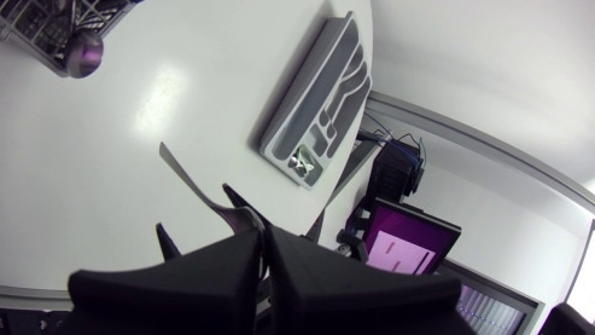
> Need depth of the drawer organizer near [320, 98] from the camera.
55.8 cm
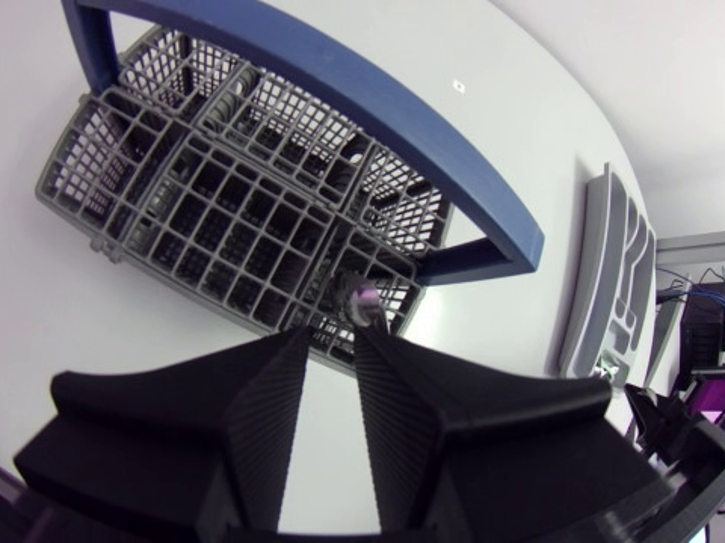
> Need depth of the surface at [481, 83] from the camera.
39.8 cm
